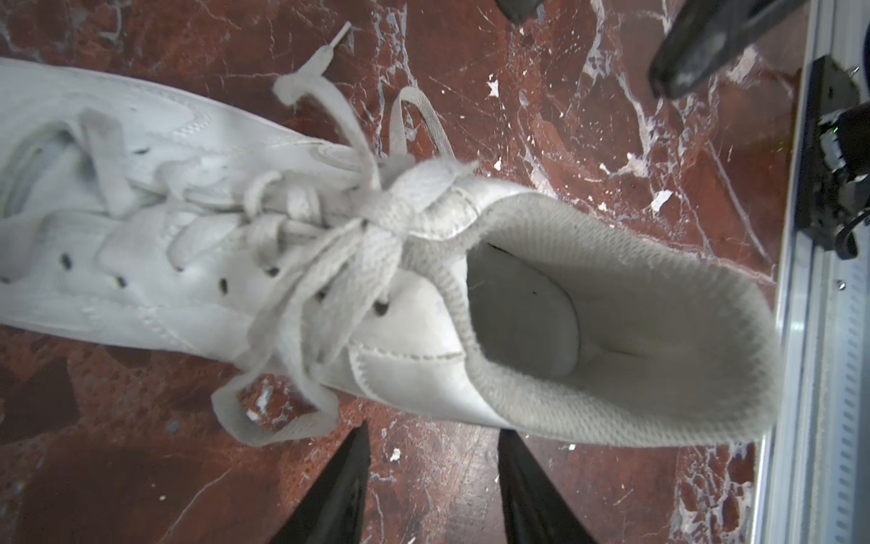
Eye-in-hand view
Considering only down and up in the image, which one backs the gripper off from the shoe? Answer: down
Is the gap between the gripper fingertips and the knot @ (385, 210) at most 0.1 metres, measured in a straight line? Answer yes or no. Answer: yes
